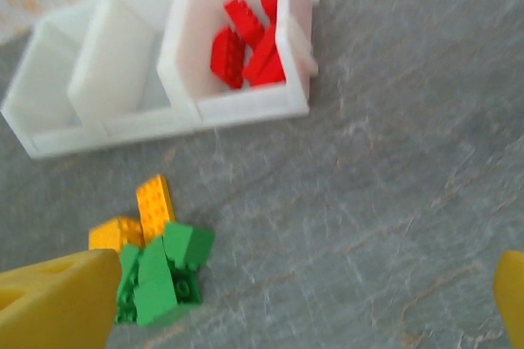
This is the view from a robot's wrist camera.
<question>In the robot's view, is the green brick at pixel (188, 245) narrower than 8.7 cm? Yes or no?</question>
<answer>Yes.</answer>
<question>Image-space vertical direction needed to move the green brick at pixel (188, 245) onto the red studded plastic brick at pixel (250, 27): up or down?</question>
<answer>up</answer>
